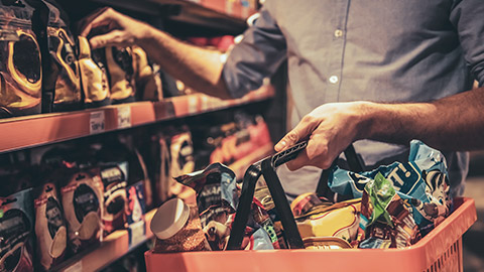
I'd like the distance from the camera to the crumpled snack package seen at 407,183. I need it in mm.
1338 mm or so.

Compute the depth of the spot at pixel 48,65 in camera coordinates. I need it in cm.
It's 163.2 cm away.

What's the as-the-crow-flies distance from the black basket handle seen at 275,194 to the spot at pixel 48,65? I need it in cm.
My estimate is 66.0 cm.

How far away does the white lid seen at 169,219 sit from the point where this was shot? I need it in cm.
126.2 cm, roughly.

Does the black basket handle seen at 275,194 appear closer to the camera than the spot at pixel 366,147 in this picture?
yes

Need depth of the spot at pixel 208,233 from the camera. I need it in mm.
The spot at pixel 208,233 sits about 1261 mm away.

